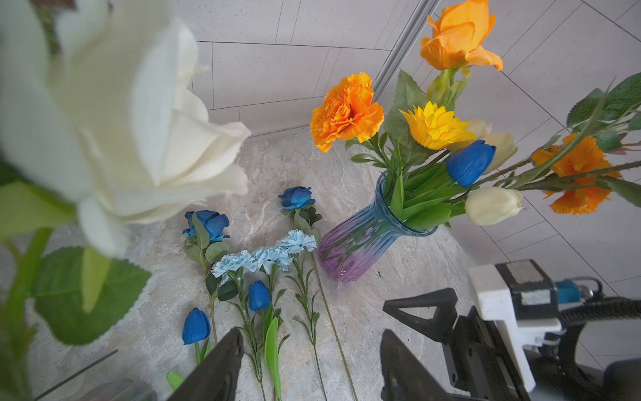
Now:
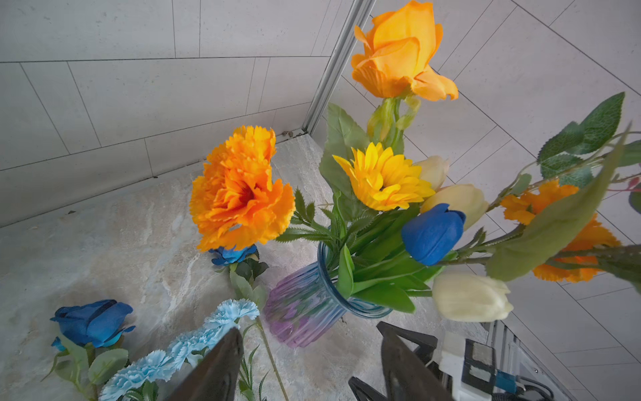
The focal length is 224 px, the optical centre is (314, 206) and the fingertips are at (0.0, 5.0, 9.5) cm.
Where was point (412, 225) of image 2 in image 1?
[454, 156]
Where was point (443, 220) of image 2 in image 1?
[478, 148]
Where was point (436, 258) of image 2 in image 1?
[470, 178]
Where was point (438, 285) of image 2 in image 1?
[470, 196]
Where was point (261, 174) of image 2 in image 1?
[367, 96]
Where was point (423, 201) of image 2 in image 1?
[466, 141]
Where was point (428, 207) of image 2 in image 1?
[468, 143]
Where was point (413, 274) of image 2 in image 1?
[452, 200]
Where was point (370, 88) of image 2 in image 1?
[433, 62]
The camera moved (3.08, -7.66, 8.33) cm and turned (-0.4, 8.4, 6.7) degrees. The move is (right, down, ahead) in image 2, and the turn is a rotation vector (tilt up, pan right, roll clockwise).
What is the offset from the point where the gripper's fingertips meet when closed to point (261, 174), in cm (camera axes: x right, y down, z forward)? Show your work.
In image 1: (367, 96)
Lens distortion: small, but non-square pixels can throw off triangulation
Estimated depth: about 11.0 cm
Right of the camera: about -2.6 cm
Down from the camera: about -1.4 cm
From the fingertips = (right, down, depth) - fingertips = (-2.6, -1.4, 11.0) - (0.0, 5.0, 9.5) = (-2.6, -6.4, 1.5) cm
Between the fingers? no
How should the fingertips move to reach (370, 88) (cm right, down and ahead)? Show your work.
In image 1: (433, 62)
Lens distortion: small, but non-square pixels can throw off triangulation
Estimated depth: about 18.4 cm
Right of the camera: about 4.6 cm
Down from the camera: about -9.0 cm
From the fingertips = (right, down, depth) - fingertips = (4.6, -9.0, 18.4) - (0.0, 5.0, 9.5) = (4.6, -14.0, 8.9) cm
Between the fingers? no
